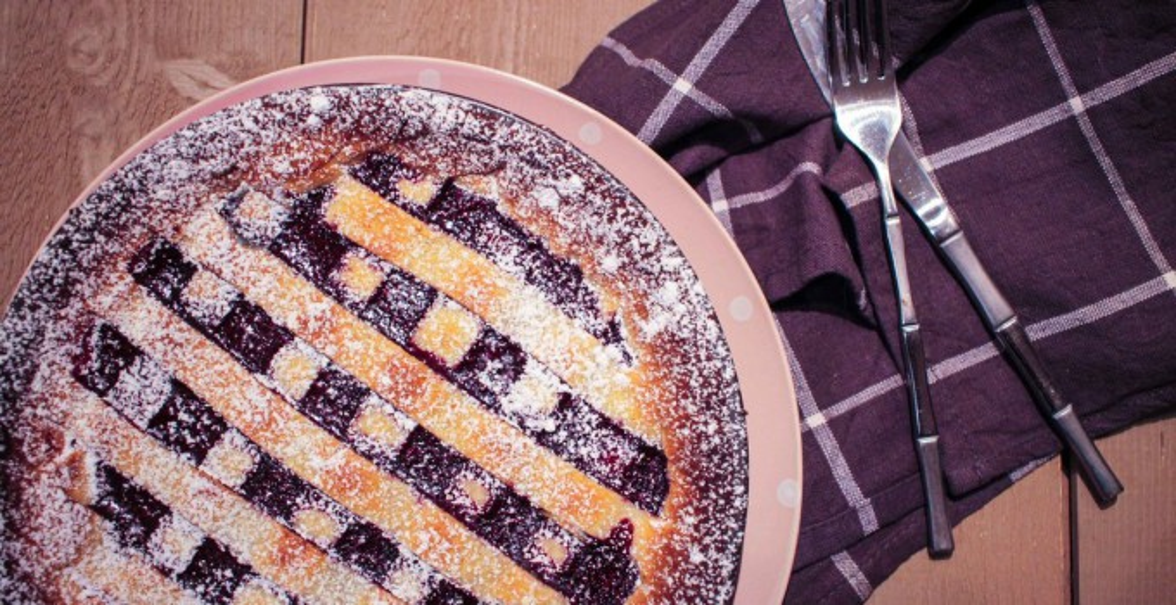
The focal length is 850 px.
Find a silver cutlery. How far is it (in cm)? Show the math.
Location: (998, 317)
Edge pixels: (894, 144), (1112, 503)
Size in the image = sqrt((1112 - 894)^2 + (503 - 144)^2) = 420 px
Physical size: about 14.5 cm
Depth = focal length * physical size / size in the image = 850 * 14.5 / 420 = 29.3 cm
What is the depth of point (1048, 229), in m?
0.294
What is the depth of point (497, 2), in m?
0.313
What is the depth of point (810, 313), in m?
0.299
